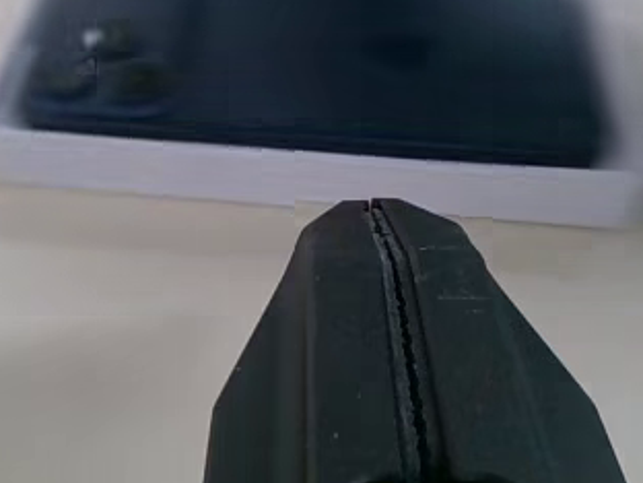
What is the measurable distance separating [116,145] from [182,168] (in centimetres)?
1.8

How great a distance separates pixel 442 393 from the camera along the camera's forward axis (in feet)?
0.212

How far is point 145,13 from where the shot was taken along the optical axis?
0.740 feet

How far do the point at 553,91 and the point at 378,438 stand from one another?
0.570 feet

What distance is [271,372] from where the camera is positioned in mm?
69

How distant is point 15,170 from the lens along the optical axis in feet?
0.705

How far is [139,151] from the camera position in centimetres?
20.3

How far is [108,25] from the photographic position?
22.0 cm

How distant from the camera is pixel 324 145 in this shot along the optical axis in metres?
0.200

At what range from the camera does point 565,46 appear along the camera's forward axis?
0.227 meters

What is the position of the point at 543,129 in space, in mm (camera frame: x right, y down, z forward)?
(56, -29, 208)

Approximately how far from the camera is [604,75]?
221 mm

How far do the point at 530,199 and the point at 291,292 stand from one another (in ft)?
0.476

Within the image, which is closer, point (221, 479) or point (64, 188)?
point (221, 479)

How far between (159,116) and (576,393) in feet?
0.509

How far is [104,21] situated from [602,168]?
0.139 metres

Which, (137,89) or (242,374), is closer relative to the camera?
(242,374)

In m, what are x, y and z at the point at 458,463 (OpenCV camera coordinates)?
(0.010, 0.016, 0.060)

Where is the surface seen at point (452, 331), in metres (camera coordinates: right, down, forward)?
(0.011, 0.007, 0.069)
